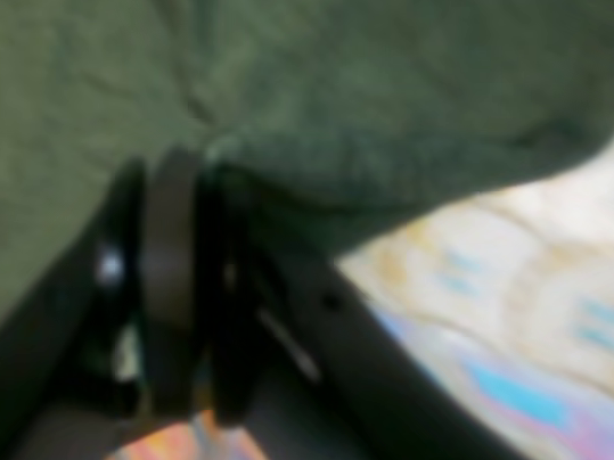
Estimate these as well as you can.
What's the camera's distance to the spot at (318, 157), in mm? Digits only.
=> 144
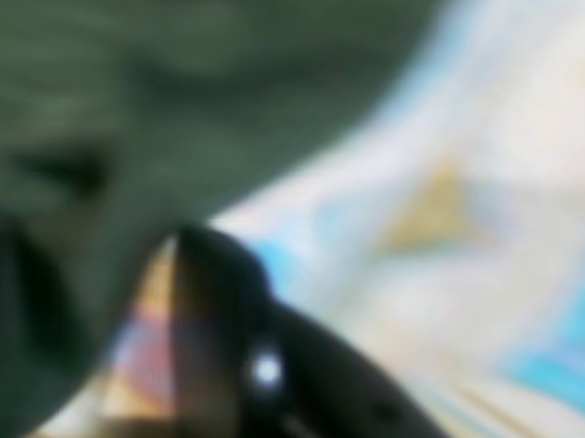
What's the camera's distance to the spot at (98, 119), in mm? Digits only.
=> 106
